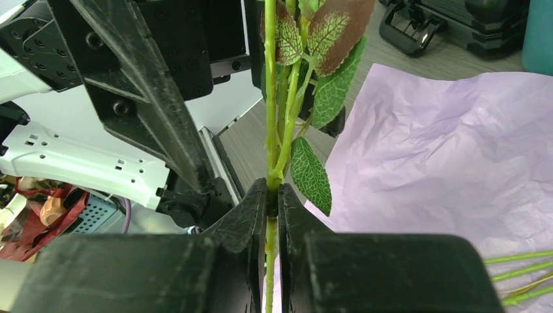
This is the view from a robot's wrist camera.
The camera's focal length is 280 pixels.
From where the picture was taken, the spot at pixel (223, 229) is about 3.3 inches away.
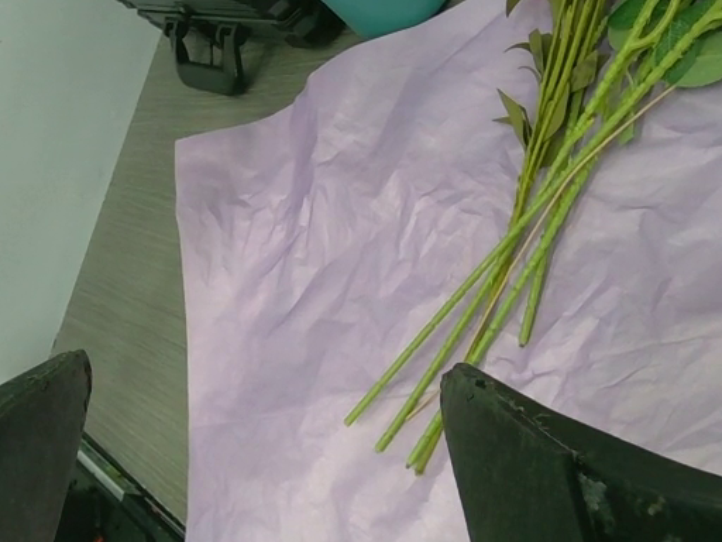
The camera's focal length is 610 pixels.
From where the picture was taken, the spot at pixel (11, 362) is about 30.5 inches away.
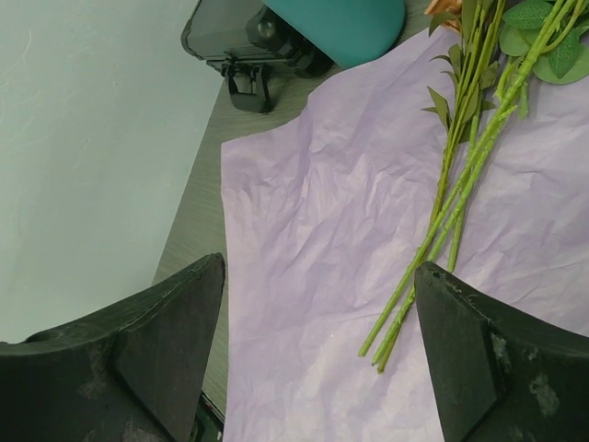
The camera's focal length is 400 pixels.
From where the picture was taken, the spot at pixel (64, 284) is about 29.7 inches away.
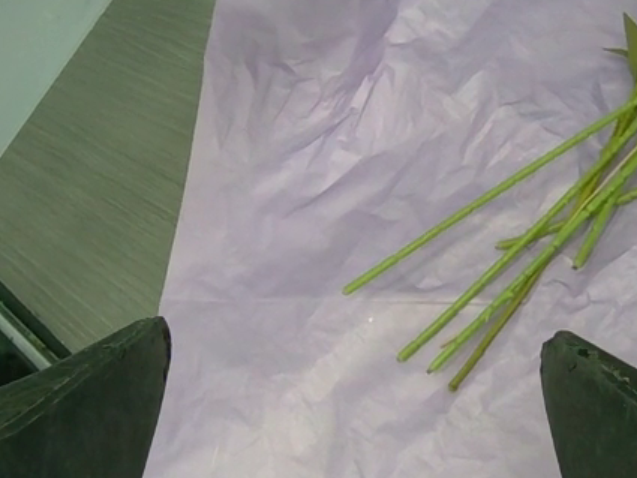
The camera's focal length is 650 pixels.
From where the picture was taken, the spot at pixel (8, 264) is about 24.6 inches away.
